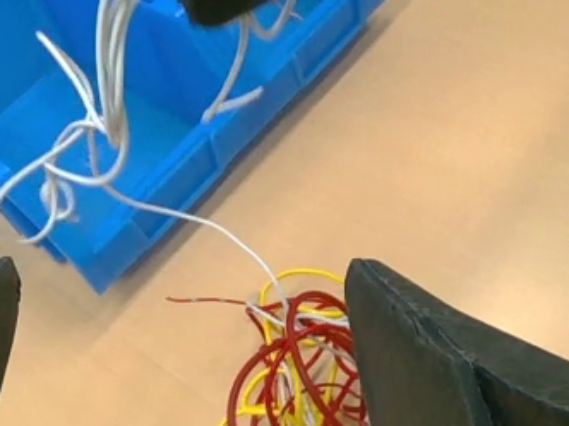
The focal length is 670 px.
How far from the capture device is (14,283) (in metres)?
0.141

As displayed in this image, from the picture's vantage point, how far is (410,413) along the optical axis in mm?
106

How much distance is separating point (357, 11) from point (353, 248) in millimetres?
175

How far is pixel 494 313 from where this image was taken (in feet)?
1.208

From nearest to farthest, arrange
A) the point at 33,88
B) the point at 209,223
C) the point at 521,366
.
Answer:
1. the point at 521,366
2. the point at 209,223
3. the point at 33,88

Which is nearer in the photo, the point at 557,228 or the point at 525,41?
the point at 557,228

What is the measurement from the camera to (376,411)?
0.128 metres

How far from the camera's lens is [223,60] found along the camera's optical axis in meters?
0.404

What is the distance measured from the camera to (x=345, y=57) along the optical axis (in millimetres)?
499

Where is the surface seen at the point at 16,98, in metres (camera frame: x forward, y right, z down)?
(0.537, -0.224, -0.096)

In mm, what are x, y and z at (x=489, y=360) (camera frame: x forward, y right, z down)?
(91, 26, 19)

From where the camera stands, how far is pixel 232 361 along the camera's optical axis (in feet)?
1.236

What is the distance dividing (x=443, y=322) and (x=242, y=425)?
269mm

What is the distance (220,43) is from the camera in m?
0.401

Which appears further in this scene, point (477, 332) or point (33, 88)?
point (33, 88)

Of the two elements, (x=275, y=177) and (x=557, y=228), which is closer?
(x=557, y=228)

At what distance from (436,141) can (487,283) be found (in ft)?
0.345

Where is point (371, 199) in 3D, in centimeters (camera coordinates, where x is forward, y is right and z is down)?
(42.4, 5.2, -0.9)

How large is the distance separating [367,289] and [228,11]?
77mm

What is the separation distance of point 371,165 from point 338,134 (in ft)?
0.118

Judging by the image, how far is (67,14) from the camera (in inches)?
19.43

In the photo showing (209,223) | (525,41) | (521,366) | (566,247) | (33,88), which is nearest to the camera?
(521,366)

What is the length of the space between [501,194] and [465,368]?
1.115 ft
